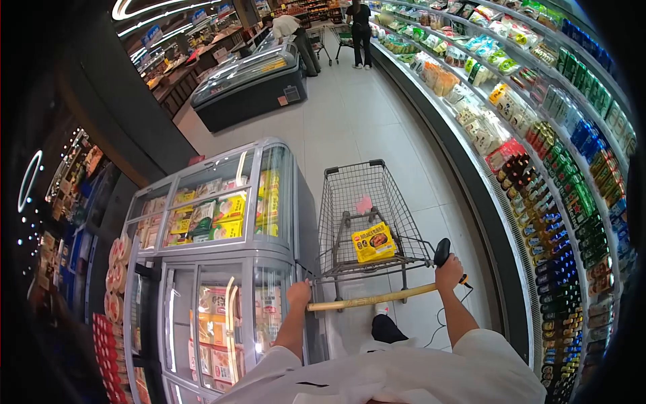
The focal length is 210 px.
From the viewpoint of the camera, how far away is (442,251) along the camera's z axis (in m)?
0.597

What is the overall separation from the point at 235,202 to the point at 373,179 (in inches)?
37.74

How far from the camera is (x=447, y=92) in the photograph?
1.717 meters

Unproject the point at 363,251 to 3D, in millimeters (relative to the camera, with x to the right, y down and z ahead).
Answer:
(193, 289, 1118)

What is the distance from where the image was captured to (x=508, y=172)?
1.078 meters

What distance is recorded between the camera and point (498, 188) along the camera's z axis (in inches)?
47.48

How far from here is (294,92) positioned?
2801mm

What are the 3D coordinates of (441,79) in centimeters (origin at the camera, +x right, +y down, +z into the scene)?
(122.4, -130.7, 171.0)

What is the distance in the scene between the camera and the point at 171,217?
144.8 centimetres

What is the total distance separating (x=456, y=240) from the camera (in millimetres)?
1560

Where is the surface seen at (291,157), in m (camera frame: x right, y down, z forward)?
(-0.258, -0.288, 1.367)

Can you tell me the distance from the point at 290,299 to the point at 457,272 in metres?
0.547

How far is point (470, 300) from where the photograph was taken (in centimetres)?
130.3

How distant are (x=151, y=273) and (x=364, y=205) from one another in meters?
1.495

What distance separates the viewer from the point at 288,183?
4.128 feet

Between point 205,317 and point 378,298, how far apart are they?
1.096m

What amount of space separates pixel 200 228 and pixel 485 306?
2407 mm
